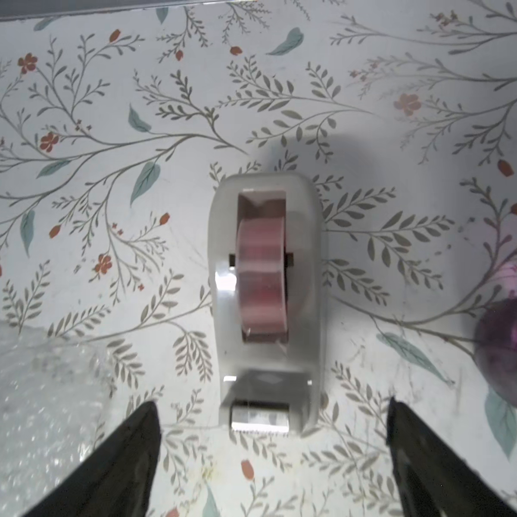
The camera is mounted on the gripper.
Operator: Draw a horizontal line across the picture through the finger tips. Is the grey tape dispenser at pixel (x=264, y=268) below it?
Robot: no
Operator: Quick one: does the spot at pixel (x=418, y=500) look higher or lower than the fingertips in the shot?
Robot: lower
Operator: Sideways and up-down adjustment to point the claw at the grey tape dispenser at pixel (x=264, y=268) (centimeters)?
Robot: 0.6 cm left; 2.9 cm up
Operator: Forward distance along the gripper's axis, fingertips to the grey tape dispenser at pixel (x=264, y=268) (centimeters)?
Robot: 4.4 cm
